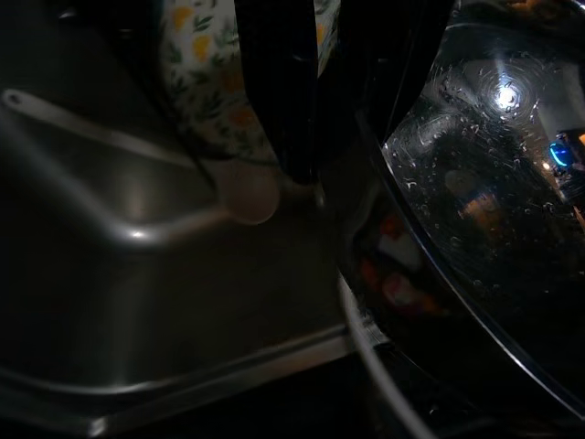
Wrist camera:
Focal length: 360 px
the wet bowl wall near (476,155) distance from lens ... 15.2 cm
the spot at (245,181) distance from lens ... 37.2 cm
the spot at (143,151) distance from lens ... 35.3 cm
the spot at (160,75) distance from lens ... 28.7 cm
the spot at (450,136) distance from lens ... 14.9 cm
